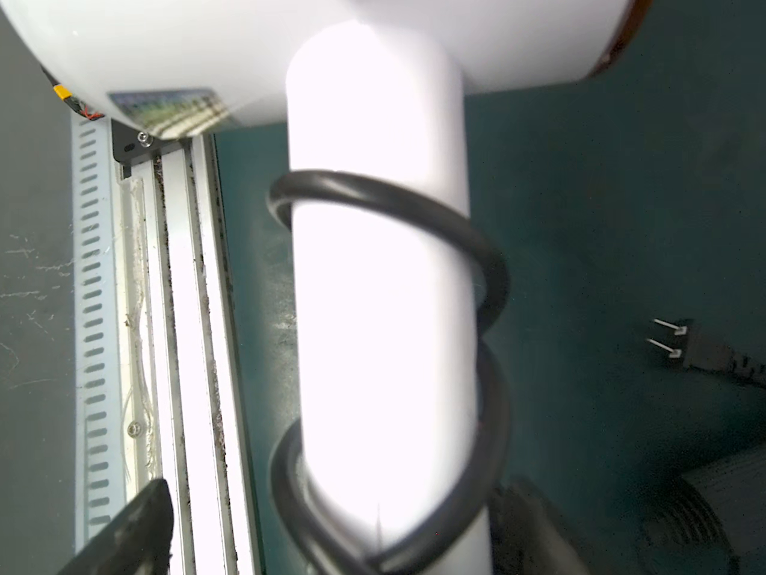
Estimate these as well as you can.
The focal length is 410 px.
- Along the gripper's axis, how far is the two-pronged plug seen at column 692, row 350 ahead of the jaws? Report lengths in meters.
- 0.124 m
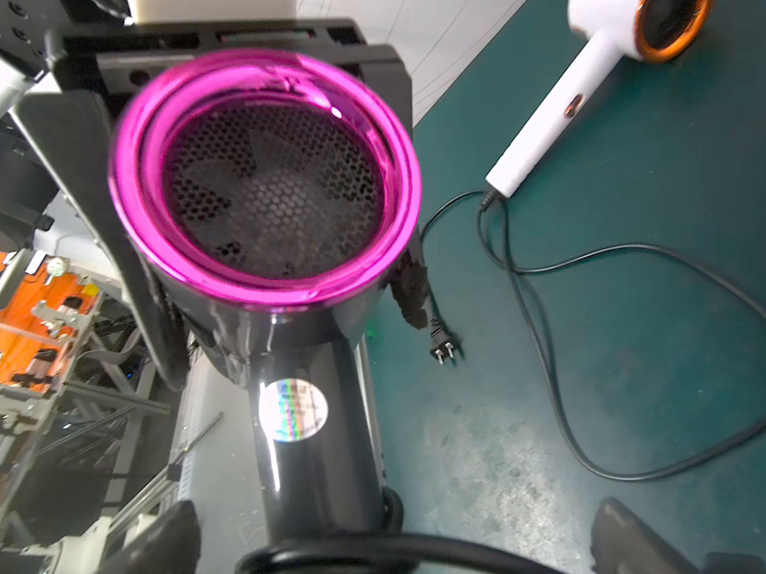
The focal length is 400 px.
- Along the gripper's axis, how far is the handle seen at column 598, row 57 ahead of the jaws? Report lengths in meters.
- 0.384 m
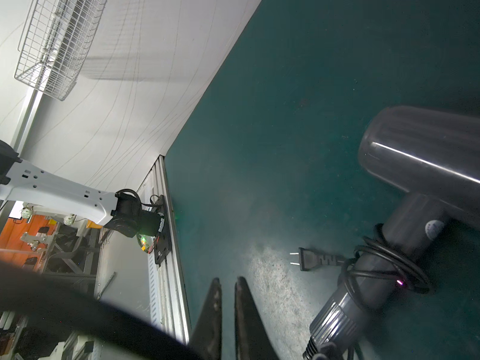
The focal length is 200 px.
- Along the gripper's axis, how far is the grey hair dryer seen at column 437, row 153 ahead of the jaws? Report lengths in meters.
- 0.092 m
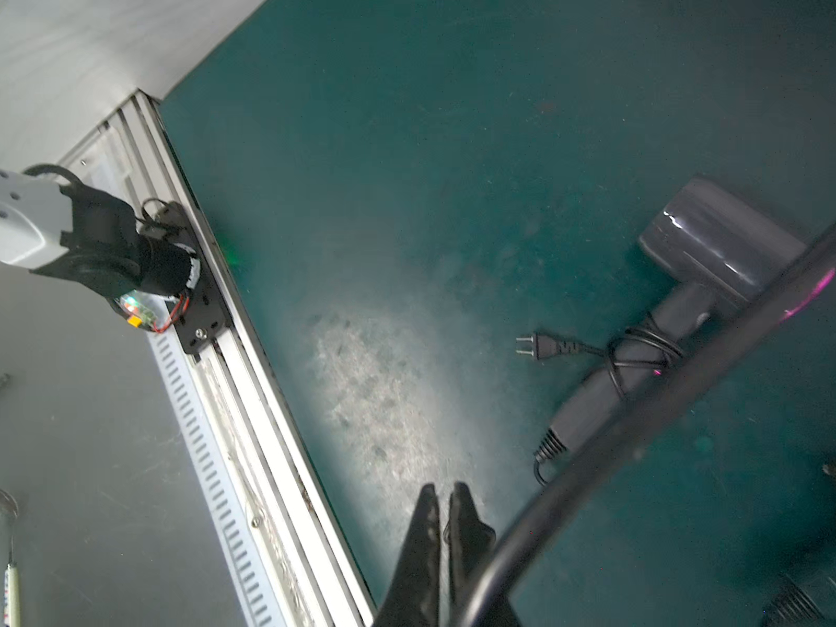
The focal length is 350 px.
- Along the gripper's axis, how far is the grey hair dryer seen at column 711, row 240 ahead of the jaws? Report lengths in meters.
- 0.207 m
